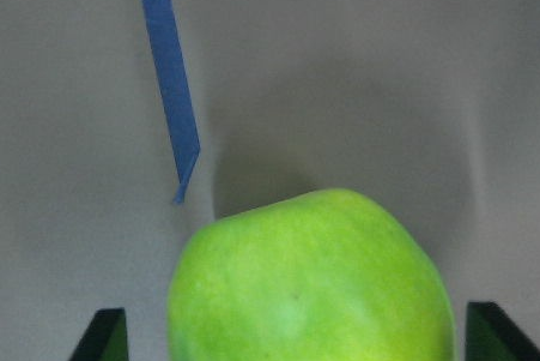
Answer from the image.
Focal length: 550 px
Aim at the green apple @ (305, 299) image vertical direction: up
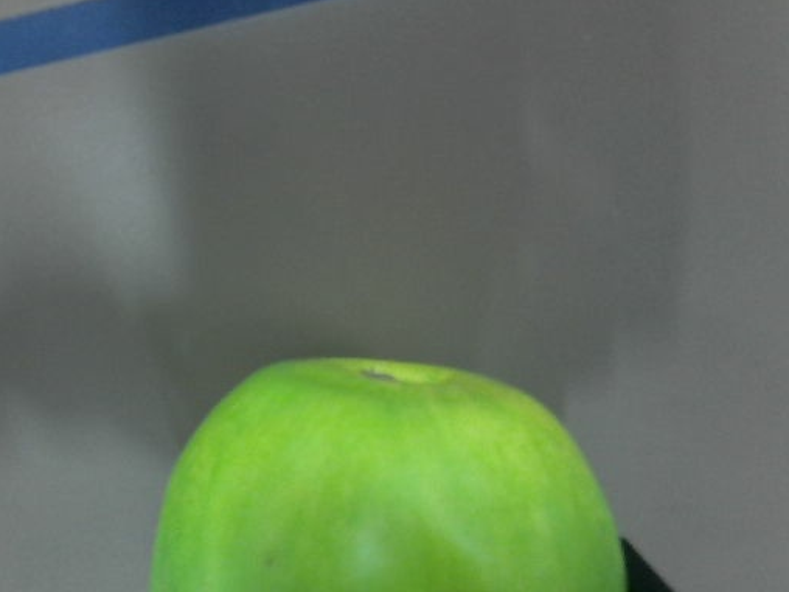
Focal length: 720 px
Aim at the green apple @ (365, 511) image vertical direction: up
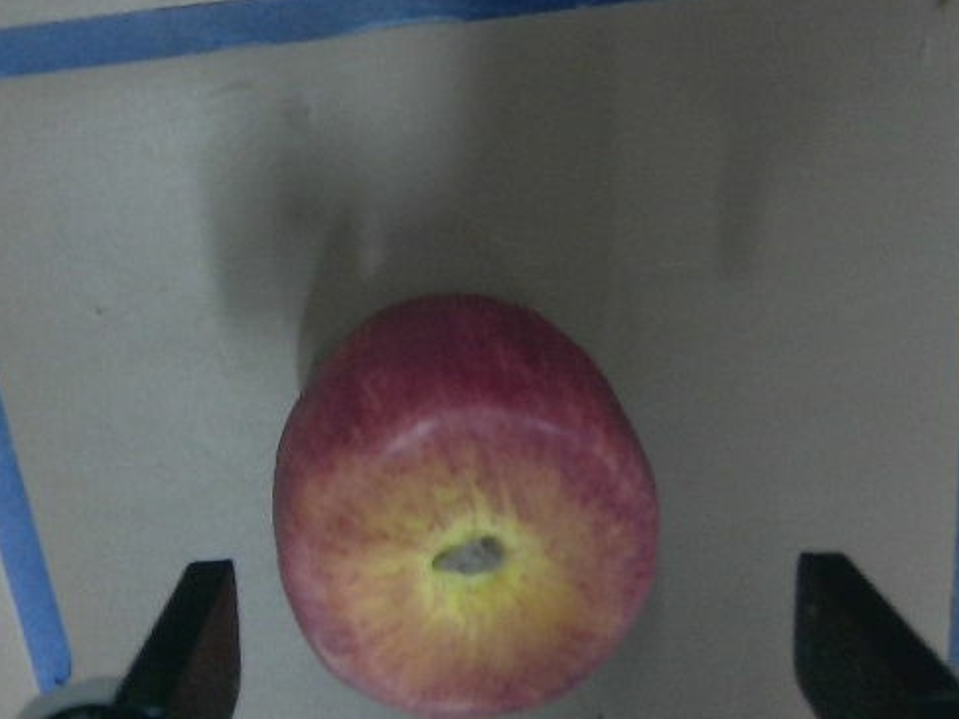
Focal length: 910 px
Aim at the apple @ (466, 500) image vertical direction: up
